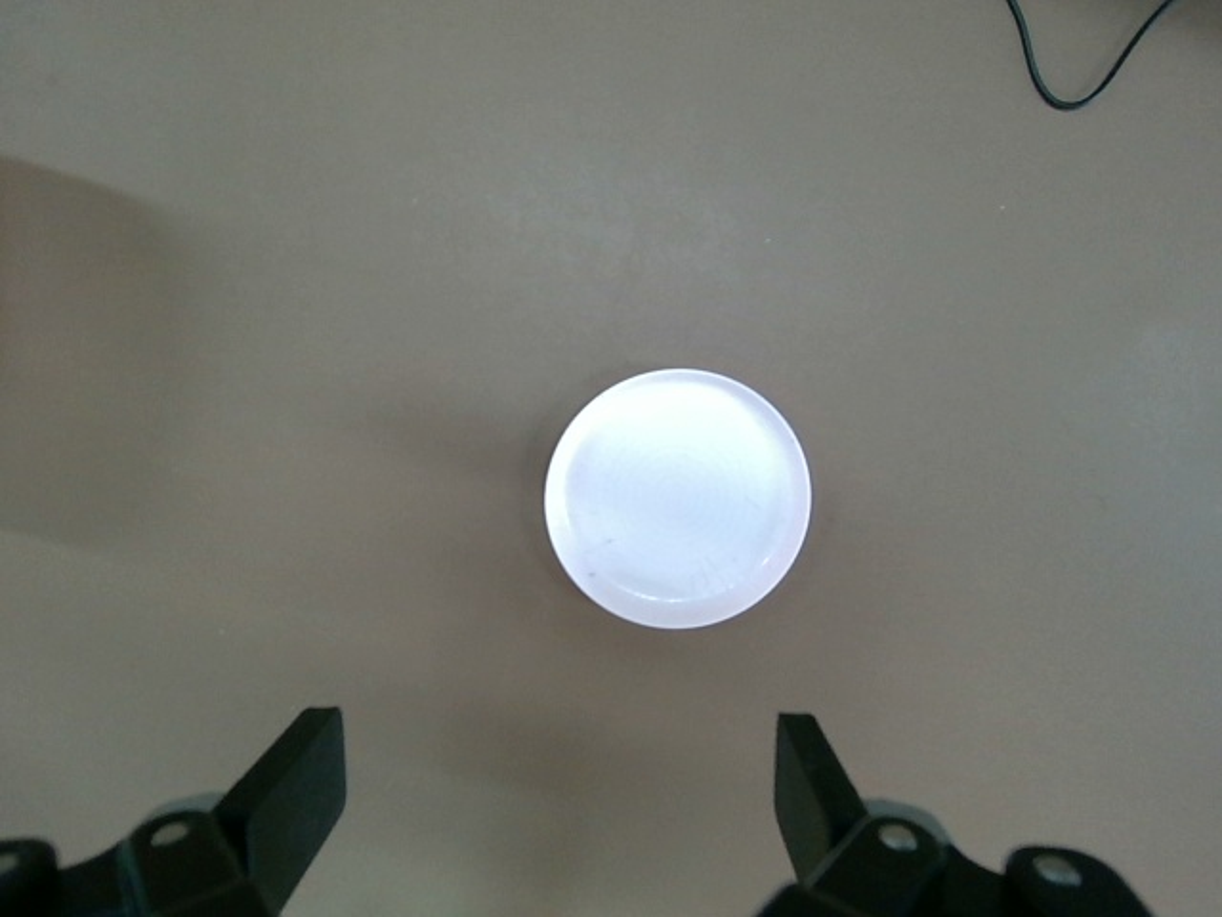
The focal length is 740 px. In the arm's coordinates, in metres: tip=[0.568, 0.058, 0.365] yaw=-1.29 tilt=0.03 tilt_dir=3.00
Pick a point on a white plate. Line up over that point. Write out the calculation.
White plate: at (676, 495)
Going straight down, the gripper lands at: (602, 470)
Error right in the image ≈ 0.054 m
Error up in the image ≈ -0.020 m
Image right, in the arm's axes = (cos(yaw), sin(yaw)) = (cos(-1.29), sin(-1.29)) = (0.277, -0.961)
Image up, in the arm's axes = (-sin(yaw), cos(yaw)) = (0.961, 0.277)
Move = error right × image right + error up × image up = 0.054 × (0.277, -0.961) + (-0.020) × (0.961, 0.277) = (-0.004, -0.057) m
Goal = tip + move = (0.568, 0.058) + (-0.004, -0.057) = (0.564, 0.001) m
Distance to move = √((-0.004)² + (-0.057)²) = 0.057 m
Lined up before moving (within 0.02 m)? 0.057 ≥ 0.02, so no
